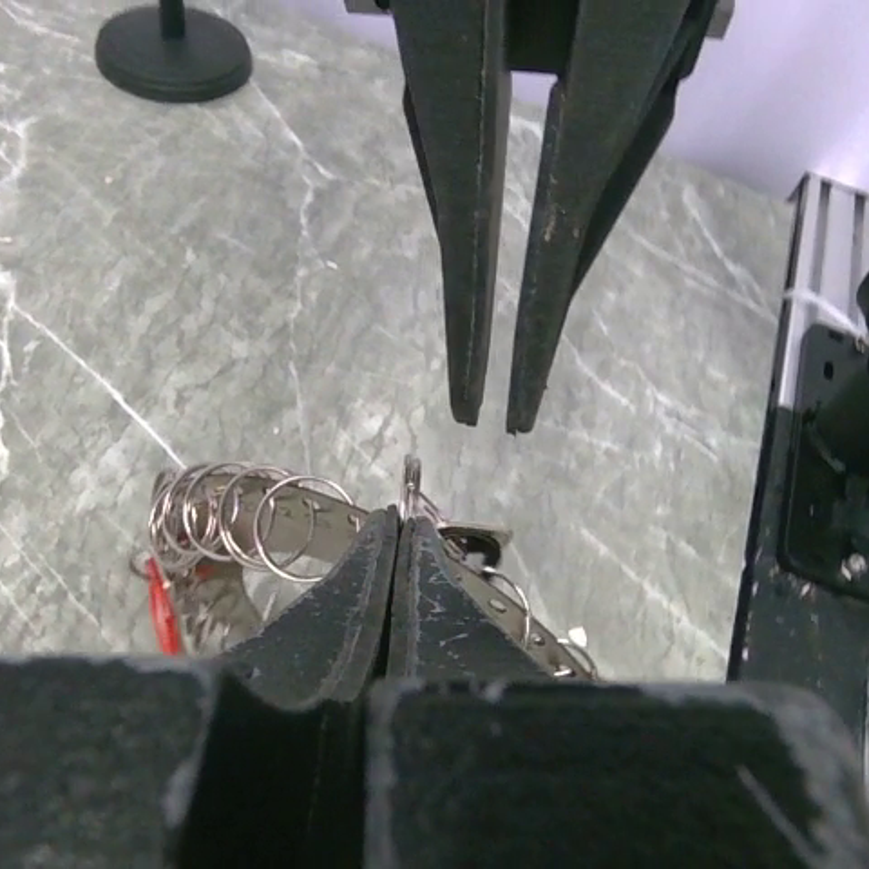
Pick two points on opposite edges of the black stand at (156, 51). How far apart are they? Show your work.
Real size ≈ 10.7 cm
Opposite edges: (95, 51), (248, 51)
Size in the image = 248 - 95 = 153 px
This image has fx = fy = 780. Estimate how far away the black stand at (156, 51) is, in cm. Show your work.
Distance = focal length × real size / size in the image = 780 × 10.7 / 153 = 54.5 cm
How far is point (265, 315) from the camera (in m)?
0.449
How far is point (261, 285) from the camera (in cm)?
46.2
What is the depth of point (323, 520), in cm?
30.6
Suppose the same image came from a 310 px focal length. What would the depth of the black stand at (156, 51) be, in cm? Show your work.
Distance = focal length × real size / size in the image = 310 × 10.7 / 153 = 21.7 cm
